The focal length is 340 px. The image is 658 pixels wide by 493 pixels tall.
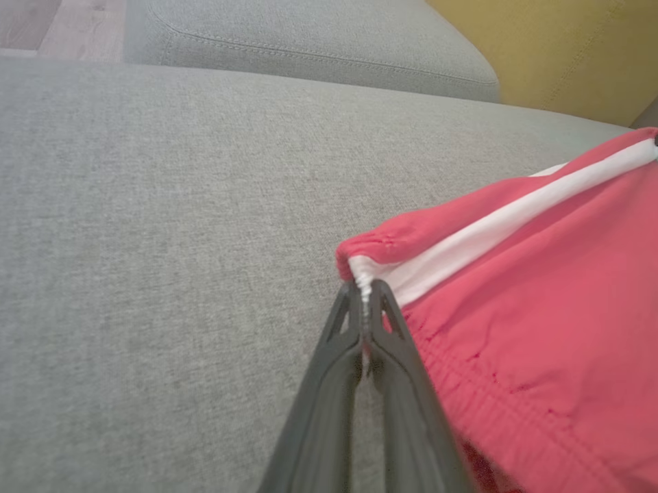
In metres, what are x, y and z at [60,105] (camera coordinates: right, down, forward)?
(-0.137, -0.072, 0.183)

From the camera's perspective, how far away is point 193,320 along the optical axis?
4.60 inches

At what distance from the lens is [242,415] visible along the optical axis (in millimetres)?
101

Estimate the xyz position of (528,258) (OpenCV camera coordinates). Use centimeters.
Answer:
(8.9, 0.5, 14.1)

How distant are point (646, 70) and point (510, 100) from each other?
0.736 ft

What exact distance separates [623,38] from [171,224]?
0.681 m

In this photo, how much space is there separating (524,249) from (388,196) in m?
0.074

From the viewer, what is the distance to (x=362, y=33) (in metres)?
0.452

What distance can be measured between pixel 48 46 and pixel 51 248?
1130 mm

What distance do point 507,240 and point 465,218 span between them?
22 millimetres

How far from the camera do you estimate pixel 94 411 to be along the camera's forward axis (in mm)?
95

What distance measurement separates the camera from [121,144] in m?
0.170

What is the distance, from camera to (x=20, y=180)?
0.474 ft

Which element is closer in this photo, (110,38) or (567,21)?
(567,21)

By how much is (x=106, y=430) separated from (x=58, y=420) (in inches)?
0.51

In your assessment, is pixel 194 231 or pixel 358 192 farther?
pixel 358 192

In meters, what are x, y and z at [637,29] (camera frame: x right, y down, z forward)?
(0.465, -0.332, 0.452)

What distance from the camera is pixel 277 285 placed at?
0.132m

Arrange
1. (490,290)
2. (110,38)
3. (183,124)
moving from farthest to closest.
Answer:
(110,38), (183,124), (490,290)

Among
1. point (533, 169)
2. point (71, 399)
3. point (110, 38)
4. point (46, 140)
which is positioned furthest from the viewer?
point (110, 38)

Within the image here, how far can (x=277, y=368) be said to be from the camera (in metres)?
0.111

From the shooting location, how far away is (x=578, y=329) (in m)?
0.122
